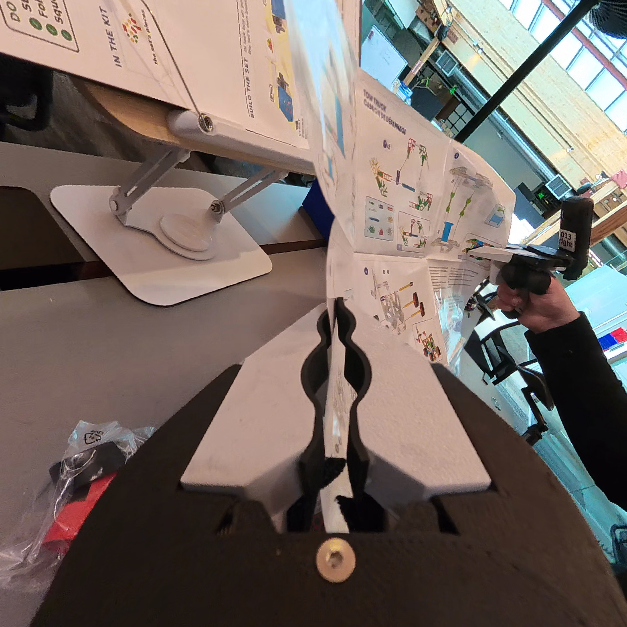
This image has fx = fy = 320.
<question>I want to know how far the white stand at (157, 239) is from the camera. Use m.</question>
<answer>0.403 m</answer>
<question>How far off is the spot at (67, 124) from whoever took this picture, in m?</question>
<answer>1.947 m</answer>
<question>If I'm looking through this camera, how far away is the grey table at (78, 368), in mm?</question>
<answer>269 mm</answer>
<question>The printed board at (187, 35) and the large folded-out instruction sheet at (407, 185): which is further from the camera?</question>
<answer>the large folded-out instruction sheet</answer>
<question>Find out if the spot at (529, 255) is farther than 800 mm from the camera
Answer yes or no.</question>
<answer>no</answer>
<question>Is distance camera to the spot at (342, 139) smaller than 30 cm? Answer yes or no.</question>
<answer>yes</answer>
